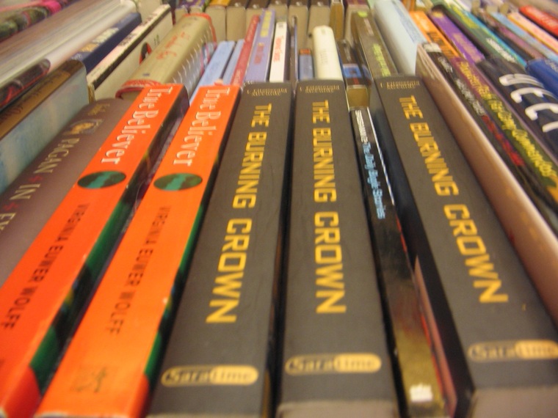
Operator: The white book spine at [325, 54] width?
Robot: 0.8 in
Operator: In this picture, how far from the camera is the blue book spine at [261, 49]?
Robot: 21.4 in
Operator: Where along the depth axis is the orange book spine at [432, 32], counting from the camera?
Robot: 21.8 in
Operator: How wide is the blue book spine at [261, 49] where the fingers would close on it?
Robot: 0.6 in
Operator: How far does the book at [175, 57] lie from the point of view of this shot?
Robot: 20.2 in
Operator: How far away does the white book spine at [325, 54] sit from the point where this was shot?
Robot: 21.0 in
